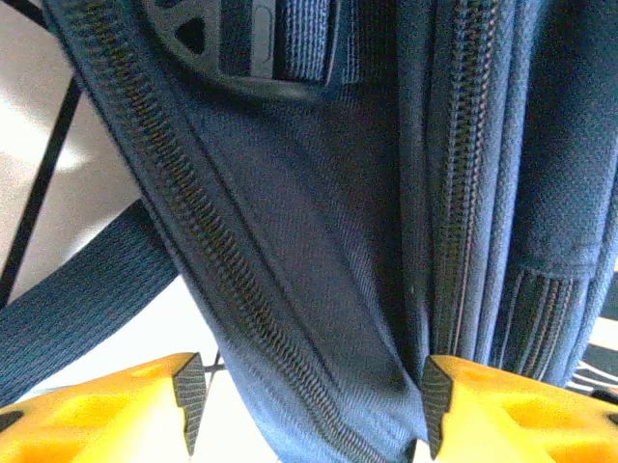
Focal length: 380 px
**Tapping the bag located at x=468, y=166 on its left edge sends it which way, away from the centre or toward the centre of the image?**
Away from the centre.

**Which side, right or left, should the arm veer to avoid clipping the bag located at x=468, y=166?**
Left.

